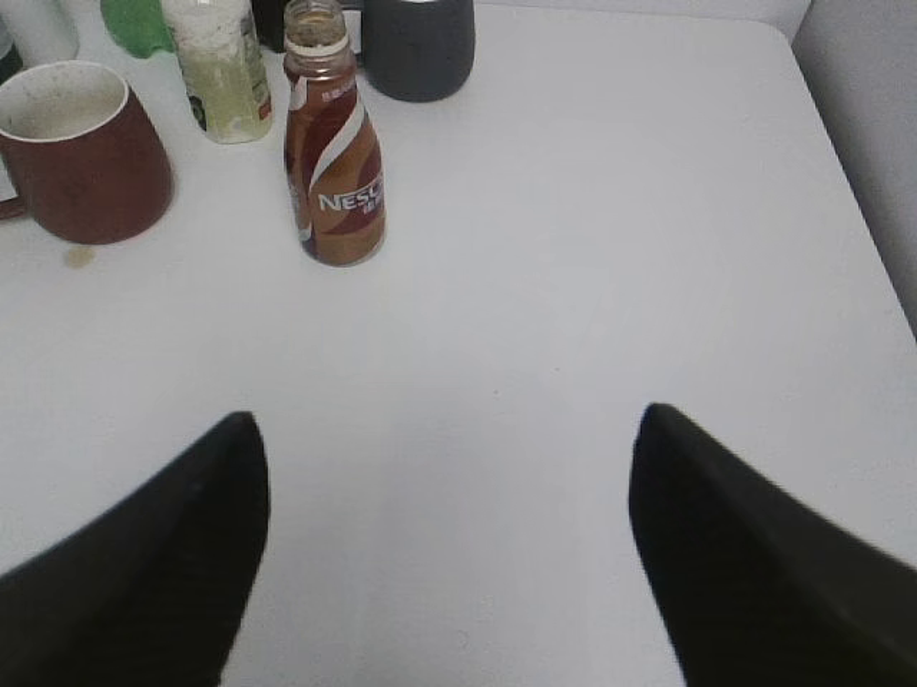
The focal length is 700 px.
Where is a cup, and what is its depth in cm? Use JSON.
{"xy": [80, 146], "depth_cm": 39.0}
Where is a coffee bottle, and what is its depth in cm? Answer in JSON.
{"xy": [333, 156], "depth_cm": 37.8}
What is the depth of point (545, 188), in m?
0.49
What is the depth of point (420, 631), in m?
0.32
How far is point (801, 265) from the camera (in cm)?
45.9
